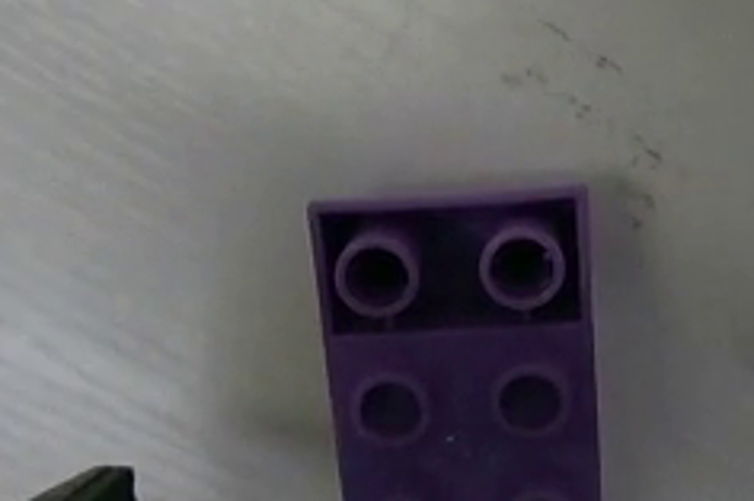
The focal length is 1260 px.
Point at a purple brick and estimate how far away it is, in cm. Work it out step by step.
Pixel: (458, 397)
Opposite edges: (337, 443), (598, 428)
Size in the image = sqrt((598 - 337)^2 + (443 - 428)^2) = 261 px
True size: about 3.1 cm
Distance from the camera = focal length * true size / size in the image = 1260 * 3.1 / 261 = 15.0 cm
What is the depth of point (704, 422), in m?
0.17
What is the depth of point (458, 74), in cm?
15.2
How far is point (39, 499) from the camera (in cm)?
13.2
